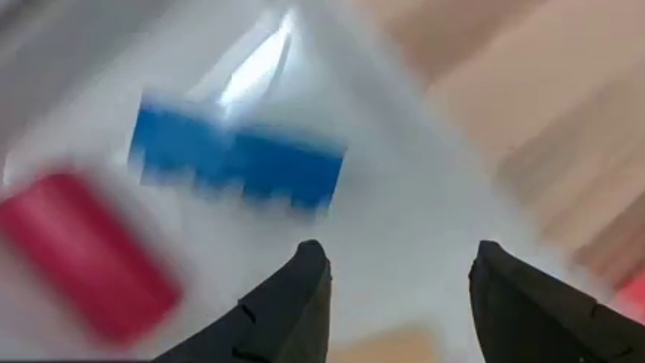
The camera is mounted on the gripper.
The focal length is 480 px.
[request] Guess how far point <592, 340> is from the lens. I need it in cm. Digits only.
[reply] 6.0
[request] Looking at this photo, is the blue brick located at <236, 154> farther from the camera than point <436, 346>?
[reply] nope
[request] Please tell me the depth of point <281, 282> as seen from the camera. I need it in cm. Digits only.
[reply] 8.4
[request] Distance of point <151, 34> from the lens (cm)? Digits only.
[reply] 17.7
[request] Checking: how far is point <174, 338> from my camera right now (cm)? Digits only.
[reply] 18.7
